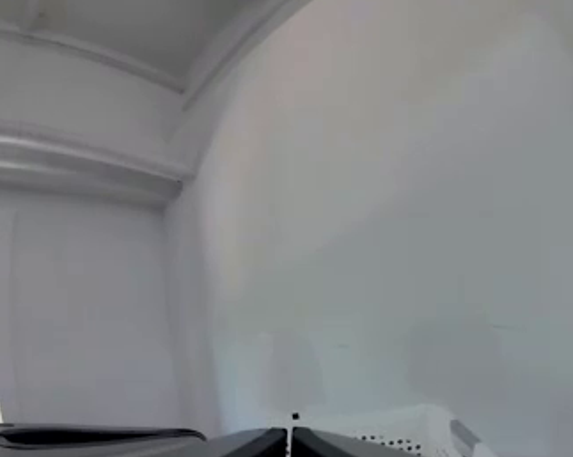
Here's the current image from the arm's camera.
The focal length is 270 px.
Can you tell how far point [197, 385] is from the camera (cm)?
132.2 cm
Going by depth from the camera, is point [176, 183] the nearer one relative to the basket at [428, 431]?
no
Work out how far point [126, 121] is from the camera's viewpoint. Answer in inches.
73.3 in
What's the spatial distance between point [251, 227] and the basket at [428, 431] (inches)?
38.7 in
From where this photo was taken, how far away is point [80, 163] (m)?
1.286 m
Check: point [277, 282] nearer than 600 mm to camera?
no
